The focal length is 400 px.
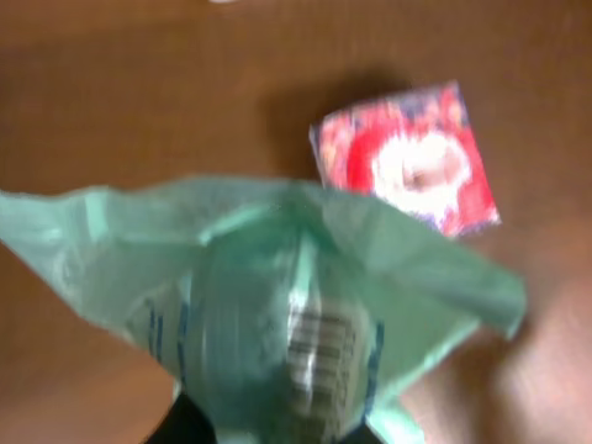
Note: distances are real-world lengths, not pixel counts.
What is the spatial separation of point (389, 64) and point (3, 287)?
0.384 m

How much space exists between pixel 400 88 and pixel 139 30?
0.780 feet

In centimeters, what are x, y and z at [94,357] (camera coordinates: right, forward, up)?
(-16.6, 31.6, -11.1)

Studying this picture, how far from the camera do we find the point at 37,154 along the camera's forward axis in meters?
0.301

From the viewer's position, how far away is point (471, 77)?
40.6 cm

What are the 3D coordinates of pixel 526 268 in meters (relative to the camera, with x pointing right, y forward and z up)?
(0.237, 0.429, -0.048)

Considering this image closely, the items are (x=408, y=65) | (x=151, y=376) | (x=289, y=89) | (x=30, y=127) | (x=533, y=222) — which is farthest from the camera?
(x=533, y=222)

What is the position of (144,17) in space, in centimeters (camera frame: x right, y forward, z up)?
(-12.5, 32.1, 16.9)

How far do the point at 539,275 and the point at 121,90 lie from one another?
0.445 metres

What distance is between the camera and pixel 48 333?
30.6cm

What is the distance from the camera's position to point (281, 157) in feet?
1.166

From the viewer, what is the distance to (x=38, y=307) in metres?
0.304

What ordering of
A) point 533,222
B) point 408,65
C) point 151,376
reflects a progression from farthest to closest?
point 533,222 → point 408,65 → point 151,376

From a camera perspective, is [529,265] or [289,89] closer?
[289,89]

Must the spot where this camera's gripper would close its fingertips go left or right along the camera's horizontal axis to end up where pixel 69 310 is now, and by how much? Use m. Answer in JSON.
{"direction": "left", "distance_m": 0.175}

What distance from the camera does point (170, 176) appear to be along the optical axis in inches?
12.98

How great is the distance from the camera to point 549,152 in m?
0.434

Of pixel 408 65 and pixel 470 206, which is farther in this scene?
pixel 408 65

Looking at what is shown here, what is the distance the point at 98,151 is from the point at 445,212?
11.21 inches

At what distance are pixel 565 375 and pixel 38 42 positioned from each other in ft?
1.959

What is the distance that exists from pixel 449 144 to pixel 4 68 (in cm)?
35.6

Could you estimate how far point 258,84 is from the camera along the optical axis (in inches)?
13.70

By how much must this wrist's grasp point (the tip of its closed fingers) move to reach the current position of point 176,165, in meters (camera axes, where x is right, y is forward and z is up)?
(-0.093, 0.236, 0.081)

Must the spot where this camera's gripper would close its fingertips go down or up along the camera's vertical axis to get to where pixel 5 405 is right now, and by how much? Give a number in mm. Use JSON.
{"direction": "down", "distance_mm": 111}

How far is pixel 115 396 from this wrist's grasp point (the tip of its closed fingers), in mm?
290

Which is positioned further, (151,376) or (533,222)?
(533,222)

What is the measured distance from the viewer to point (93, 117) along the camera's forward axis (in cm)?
31.2
